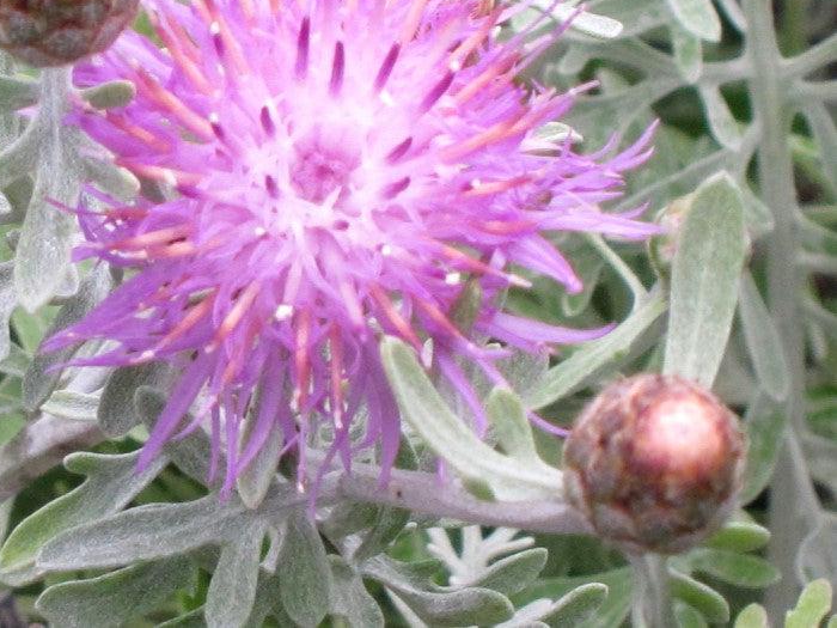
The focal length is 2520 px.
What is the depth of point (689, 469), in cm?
17.4
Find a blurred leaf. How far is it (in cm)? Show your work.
Position in the image: (704, 280)
Endpoints: (690, 378), (721, 175)
Apparent size = sqrt((721 - 690)^2 + (378 - 175)^2) = 205 px
Physical size ≈ 1.5 cm
Depth = focal length * physical size / apparent size = 2520 * 1.5 / 205 = 18.4 cm
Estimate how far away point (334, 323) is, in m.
0.19
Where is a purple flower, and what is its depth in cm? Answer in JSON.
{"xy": [333, 187], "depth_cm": 19.1}
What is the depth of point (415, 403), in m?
0.18
